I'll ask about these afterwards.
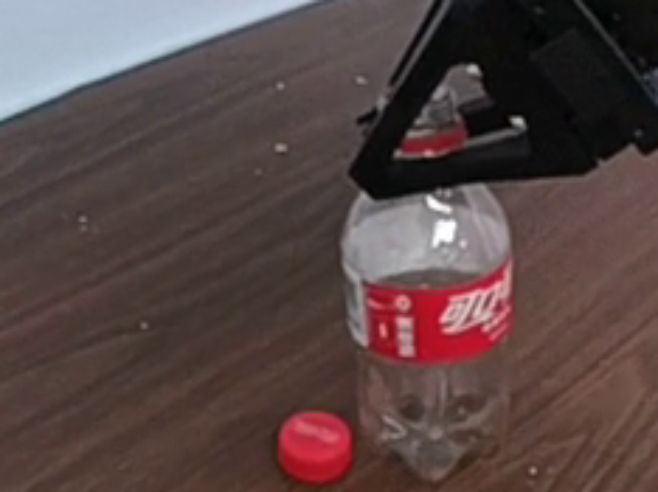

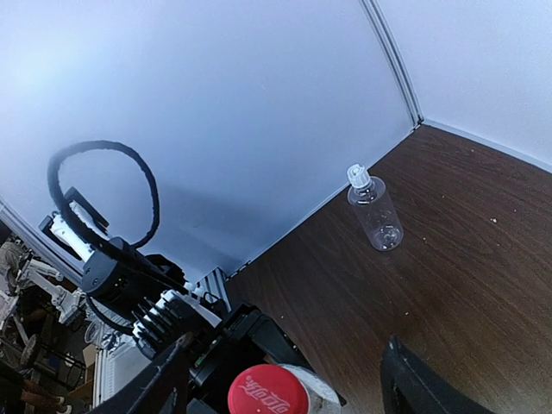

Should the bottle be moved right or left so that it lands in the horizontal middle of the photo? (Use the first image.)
left
